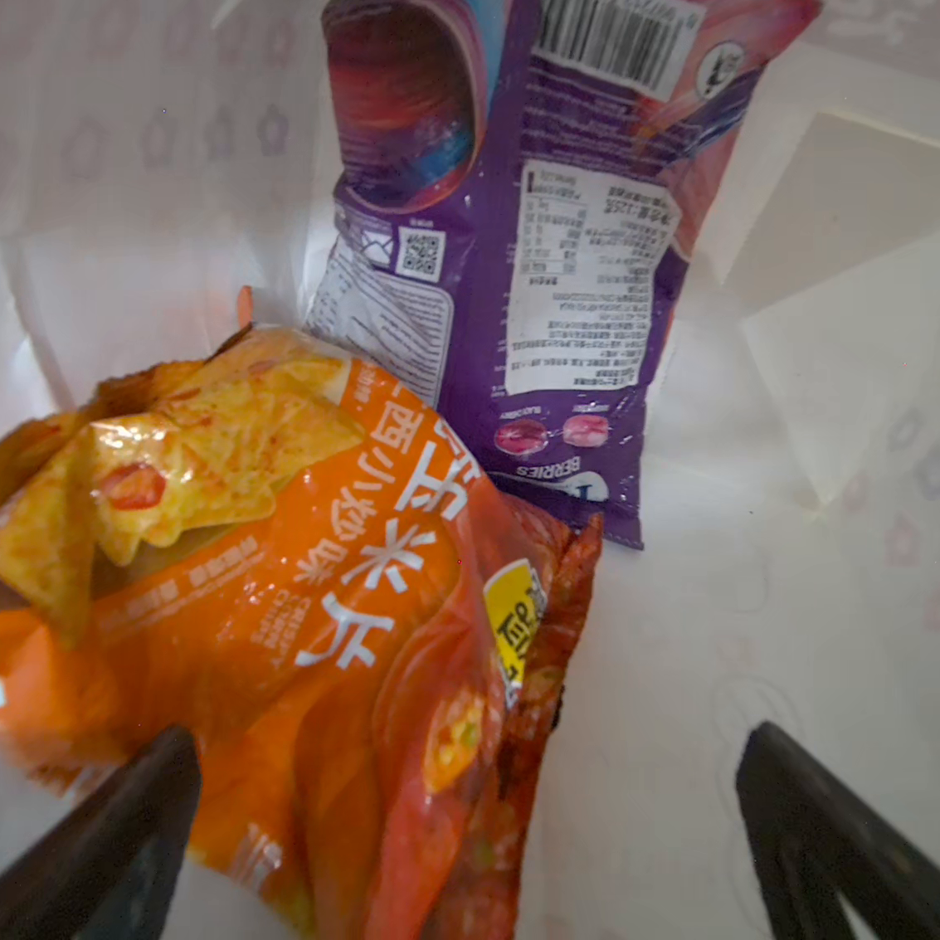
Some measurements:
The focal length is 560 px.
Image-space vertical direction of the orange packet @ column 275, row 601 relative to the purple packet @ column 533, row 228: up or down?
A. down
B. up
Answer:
A
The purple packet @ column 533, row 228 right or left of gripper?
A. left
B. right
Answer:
B
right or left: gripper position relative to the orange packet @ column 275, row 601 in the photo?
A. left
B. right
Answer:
B
